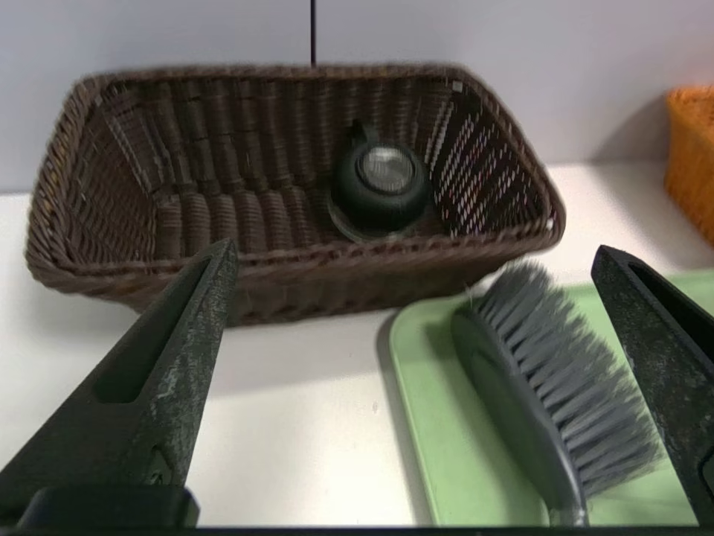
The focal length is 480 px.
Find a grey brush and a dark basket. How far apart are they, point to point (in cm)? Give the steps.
Grey brush: pixel (554, 385), depth ≈ 27.1 cm
Dark basket: pixel (190, 157), depth ≈ 38.0 cm
Offset across the image ≈ 29.3 cm
Depth offset = 38.0 - 27.1 = 10.9 cm
Distance = sqrt(offset across the image^2 + depth offset^2) = sqrt(29.3^2 + 10.9^2) = 31.3 cm
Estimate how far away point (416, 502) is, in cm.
26.6
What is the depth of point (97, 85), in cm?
32.2
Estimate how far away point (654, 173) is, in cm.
50.9
